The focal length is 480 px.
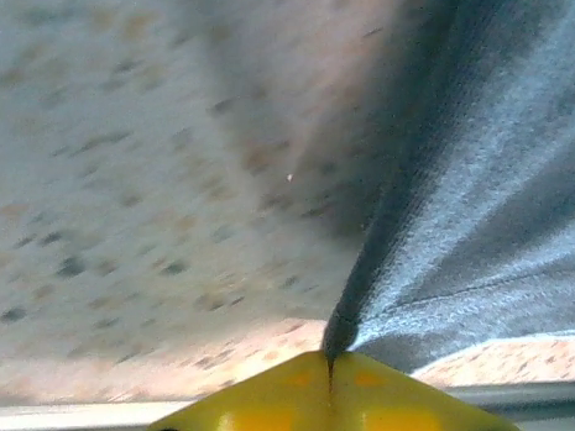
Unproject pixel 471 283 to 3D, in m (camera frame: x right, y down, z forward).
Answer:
(0.044, 0.016, 0.112)

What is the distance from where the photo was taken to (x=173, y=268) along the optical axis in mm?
87

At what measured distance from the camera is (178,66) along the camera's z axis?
0.222ft

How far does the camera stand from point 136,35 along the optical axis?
0.064m

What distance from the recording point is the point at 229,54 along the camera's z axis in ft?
0.226

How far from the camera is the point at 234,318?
0.327 feet

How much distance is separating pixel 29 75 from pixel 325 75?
0.135ft

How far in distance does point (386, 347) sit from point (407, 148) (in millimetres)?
50

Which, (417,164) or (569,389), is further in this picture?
(569,389)

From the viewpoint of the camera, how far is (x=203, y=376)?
107 mm

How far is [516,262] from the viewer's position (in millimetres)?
114

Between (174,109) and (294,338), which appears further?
(294,338)

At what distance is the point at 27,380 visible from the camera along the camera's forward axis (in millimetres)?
91

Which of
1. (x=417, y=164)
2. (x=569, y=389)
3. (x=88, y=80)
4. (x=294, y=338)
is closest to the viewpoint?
(x=88, y=80)

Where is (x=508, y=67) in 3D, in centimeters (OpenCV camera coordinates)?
(3.9, -2.6, 8.2)

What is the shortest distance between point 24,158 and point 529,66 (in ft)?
0.275

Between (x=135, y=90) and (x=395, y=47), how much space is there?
41mm

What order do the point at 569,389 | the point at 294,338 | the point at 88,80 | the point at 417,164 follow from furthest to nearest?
1. the point at 569,389
2. the point at 294,338
3. the point at 417,164
4. the point at 88,80

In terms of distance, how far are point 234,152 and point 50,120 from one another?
26mm

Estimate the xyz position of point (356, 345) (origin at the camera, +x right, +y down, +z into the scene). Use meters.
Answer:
(0.015, 0.029, 0.106)

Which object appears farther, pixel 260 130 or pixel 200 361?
pixel 200 361

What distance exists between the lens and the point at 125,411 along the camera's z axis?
0.105 metres

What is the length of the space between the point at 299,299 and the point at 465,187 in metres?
0.042
